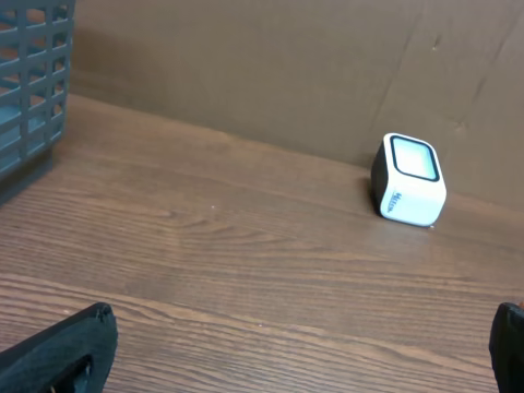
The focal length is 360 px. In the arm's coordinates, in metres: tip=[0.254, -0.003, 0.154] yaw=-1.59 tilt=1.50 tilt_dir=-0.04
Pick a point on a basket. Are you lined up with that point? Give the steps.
Basket: pixel (9, 34)
Where the gripper would land if lowered vertically: below the picture
Offset right in the picture ≈ -0.218 m
Offset up in the picture ≈ 0.218 m
Picture right, in the arm's axes = (cos(yaw), sin(yaw)) = (cos(-1.59), sin(-1.59)) = (-0.019, -1.000)
Picture up, in the arm's axes = (-sin(yaw), cos(yaw)) = (1.000, -0.019)
Move = offset right * picture right + offset up * picture up = -0.218 * (-0.019, -1.000) + 0.218 * (1.000, -0.019) = (0.222, 0.214) m
Target = tip + move = (0.254, -0.003) + (0.222, 0.214) = (0.476, 0.211) m
Length of the move = sqrt(0.222^2 + 0.214^2) = 0.308 m
Lined up (within 0.02 m)? 0.308 >= 0.02, so no
